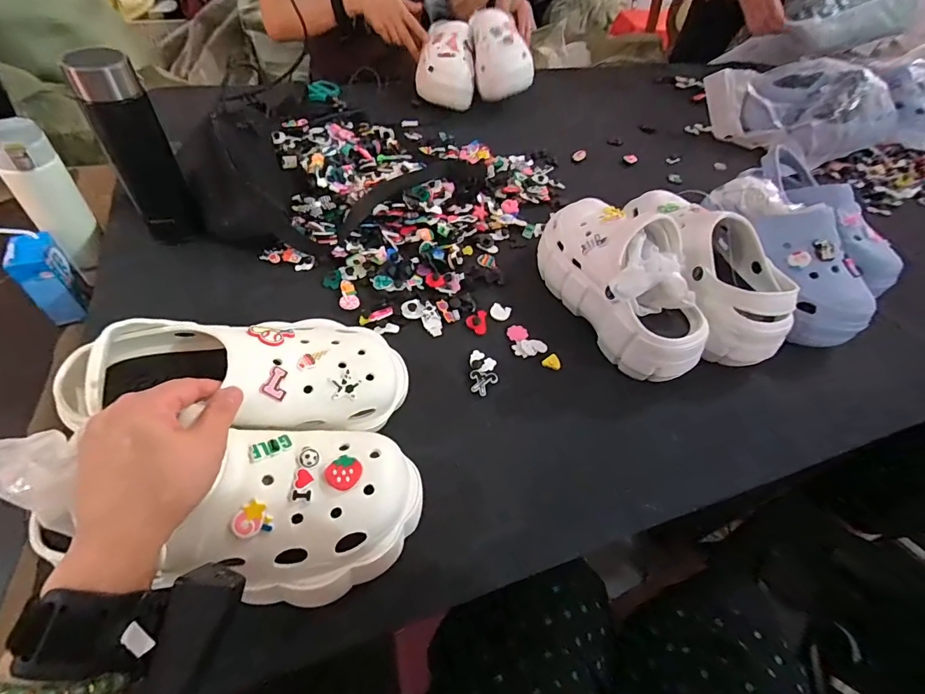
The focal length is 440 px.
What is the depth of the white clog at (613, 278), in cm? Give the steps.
Edges: (623, 212), (623, 373)
Real size ≈ 19.0 cm
Apparent size = 373 − 212 = 161 px
Distance = focal length × real size ÷ apparent size = 440 × 19.0 ÷ 161 = 51.9 cm
